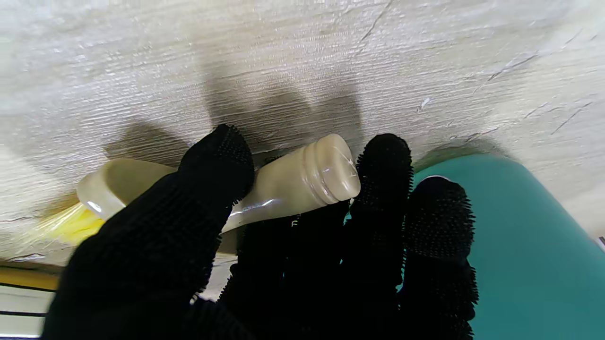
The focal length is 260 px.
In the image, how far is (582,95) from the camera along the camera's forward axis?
0.115 metres

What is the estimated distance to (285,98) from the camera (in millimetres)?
88

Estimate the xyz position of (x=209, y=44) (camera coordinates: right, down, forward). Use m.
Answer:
(-0.023, -0.037, 0.069)

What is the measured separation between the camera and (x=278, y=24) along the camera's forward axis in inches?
2.68

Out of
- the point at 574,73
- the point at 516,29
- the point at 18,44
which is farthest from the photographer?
the point at 574,73

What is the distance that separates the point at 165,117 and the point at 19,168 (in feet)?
0.198

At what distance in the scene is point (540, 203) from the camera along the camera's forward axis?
0.116m

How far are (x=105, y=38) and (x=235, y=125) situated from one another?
43 mm

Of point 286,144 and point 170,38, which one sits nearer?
point 170,38

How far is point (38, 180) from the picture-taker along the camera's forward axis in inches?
3.91

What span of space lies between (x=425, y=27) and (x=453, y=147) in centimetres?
7.5

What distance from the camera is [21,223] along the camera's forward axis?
0.394 feet

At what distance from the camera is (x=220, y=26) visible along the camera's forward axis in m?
0.066

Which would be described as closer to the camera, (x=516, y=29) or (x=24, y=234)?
(x=516, y=29)

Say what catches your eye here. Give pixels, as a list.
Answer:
- brush handle (293,184)

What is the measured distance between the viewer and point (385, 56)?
0.269 ft

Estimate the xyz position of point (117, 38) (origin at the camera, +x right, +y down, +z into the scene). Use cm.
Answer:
(-4.4, -3.5, 6.4)

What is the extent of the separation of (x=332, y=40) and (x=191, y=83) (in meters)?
0.044
